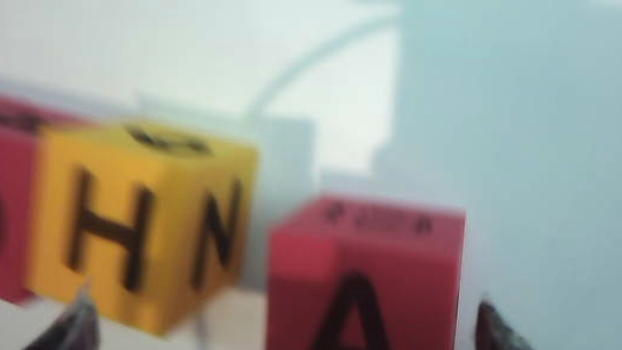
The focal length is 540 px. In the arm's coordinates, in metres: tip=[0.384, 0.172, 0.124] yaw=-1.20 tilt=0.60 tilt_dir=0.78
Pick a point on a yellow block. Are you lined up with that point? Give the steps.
Yellow block: pixel (143, 202)
Going straight down, the gripper lands at: (338, 258)
Gap right in the image ≈ -0.058 m
Gap up in the image ≈ 0.008 m
Image right, in the arm's axes = (cos(yaw), sin(yaw)) = (cos(-1.20), sin(-1.20)) = (0.362, -0.932)
Image up, in the arm's axes = (-sin(yaw), cos(yaw)) = (0.932, 0.362)
Move = gap right × image right + gap up × image up = -0.058 × (0.362, -0.932) + 0.008 × (0.932, 0.362) = (-0.014, 0.057) m
New position = tip + move = (0.384, 0.172) + (-0.014, 0.057) = (0.370, 0.229) m
Length of the move = √((-0.014)² + 0.057²) = 0.059 m
Lined up (within 0.02 m)? 0.059 ≥ 0.02, so no
